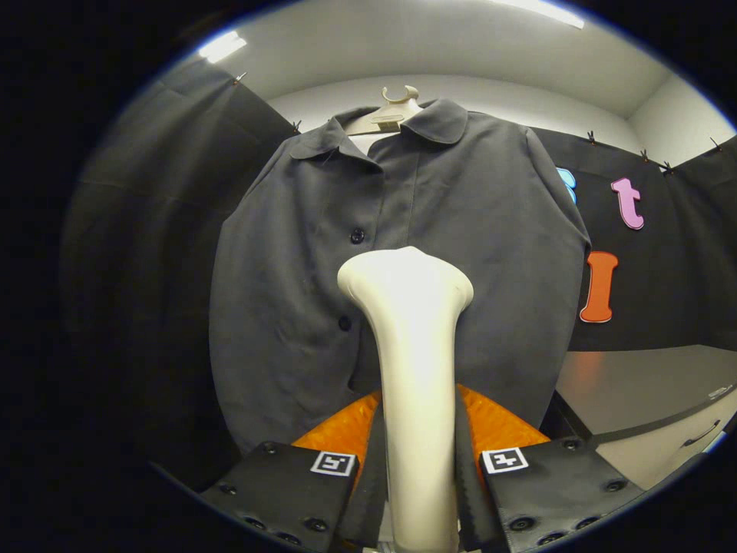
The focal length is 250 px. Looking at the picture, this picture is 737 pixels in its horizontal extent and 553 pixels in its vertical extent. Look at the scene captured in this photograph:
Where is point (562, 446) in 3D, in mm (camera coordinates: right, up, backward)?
(61, -67, -46)

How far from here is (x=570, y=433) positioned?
0.123m

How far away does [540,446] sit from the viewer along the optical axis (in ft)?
0.166

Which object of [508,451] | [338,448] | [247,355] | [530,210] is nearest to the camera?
[508,451]

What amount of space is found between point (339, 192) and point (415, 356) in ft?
0.779

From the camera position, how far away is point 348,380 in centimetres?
23.4

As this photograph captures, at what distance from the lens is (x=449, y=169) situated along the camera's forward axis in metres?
0.245

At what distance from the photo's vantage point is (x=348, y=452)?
0.244ft

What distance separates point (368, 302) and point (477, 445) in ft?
0.342

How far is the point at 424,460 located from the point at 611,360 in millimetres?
420

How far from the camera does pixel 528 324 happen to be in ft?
0.607

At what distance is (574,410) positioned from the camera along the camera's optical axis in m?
0.141

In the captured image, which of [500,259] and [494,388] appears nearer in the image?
[494,388]

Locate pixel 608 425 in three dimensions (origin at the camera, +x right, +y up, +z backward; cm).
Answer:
(18.7, -14.4, -9.5)

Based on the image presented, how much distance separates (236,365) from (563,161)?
135.7cm

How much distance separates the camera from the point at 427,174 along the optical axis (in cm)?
25.1

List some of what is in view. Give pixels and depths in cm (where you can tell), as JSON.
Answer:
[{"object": "pale hanger", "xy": [394, 114]}, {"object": "dark grey shirt", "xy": [426, 210], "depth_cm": 24.4}]

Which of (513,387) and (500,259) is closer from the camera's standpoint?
(513,387)
